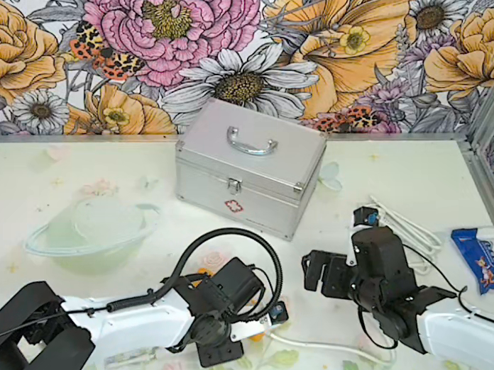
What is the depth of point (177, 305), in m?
0.64
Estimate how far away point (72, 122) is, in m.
1.25
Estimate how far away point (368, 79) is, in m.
1.16
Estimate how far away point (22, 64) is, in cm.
112.5
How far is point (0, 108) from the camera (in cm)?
121.7
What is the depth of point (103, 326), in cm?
52.8
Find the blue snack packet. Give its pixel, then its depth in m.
(482, 257), 1.000 m
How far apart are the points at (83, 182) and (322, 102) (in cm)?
55.4
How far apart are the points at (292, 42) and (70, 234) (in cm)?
58.8
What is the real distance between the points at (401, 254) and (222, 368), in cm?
36.2
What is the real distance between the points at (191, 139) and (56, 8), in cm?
35.6
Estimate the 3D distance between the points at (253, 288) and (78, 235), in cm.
45.7
